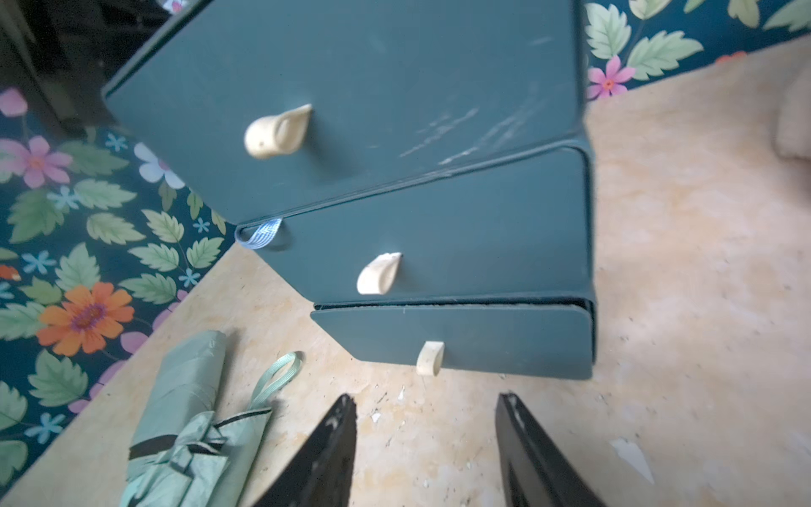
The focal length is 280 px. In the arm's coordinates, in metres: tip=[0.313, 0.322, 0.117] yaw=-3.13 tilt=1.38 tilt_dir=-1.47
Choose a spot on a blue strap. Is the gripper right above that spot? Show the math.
Blue strap: at (262, 233)
Where the gripper would land: (493, 497)
Gap right in the image ≈ -0.072 m
Gap up in the image ≈ 0.079 m
Image right, in the arm's axes = (cos(yaw), sin(yaw)) = (cos(-3.13), sin(-3.13)) = (-1.000, -0.012)
Image up, in the arm's axes = (-sin(yaw), cos(yaw)) = (0.012, -1.000)
Move = gap right · image right + gap up · image up = -0.072 · (-1.000, -0.012) + 0.079 · (0.012, -1.000) = (0.073, -0.078) m
New position = tip + move = (0.313, 0.322) + (0.073, -0.078) = (0.386, 0.244) m
Distance to move = √(0.073² + (-0.078)²) = 0.107 m
Lined up (within 0.02 m)? 0.107 ≥ 0.02, so no
